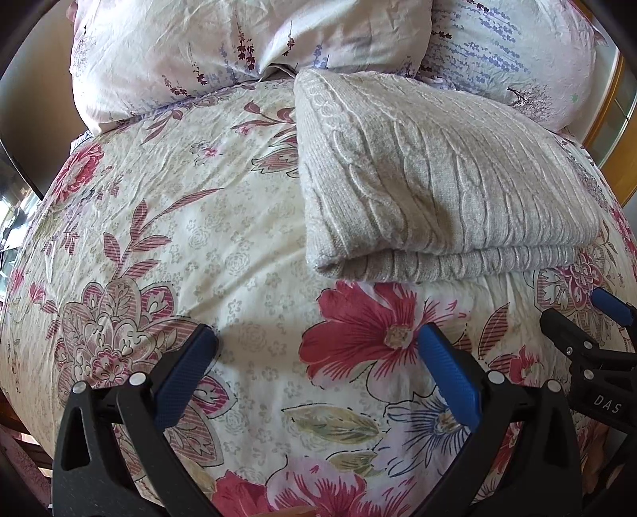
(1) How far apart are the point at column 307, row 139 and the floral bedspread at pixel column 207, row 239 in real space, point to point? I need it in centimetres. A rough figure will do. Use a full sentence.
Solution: The floral bedspread at pixel column 207, row 239 lies at a distance from the point at column 307, row 139 of about 8 cm.
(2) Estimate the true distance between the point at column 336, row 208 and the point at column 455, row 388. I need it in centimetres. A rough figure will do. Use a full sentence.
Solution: The point at column 336, row 208 and the point at column 455, row 388 sit about 8 cm from each other.
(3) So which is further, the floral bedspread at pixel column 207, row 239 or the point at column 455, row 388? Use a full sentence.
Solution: Looking at the floral bedspread at pixel column 207, row 239 and the point at column 455, row 388, the one further back is the floral bedspread at pixel column 207, row 239.
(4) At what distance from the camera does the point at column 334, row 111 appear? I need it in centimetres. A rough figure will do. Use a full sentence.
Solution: From the viewpoint of this photo, the point at column 334, row 111 is 11 cm away.
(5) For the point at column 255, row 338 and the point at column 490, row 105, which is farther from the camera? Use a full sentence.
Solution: In terms of distance to the camera, between the point at column 255, row 338 and the point at column 490, row 105 the larger belongs to the point at column 490, row 105.
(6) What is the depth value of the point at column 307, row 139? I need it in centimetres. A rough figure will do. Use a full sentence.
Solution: From the viewpoint of this photo, the point at column 307, row 139 is 11 cm away.
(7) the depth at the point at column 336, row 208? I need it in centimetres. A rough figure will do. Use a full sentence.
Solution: The distance from the camera to the point at column 336, row 208 is 9 cm.
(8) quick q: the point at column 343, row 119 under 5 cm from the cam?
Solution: no
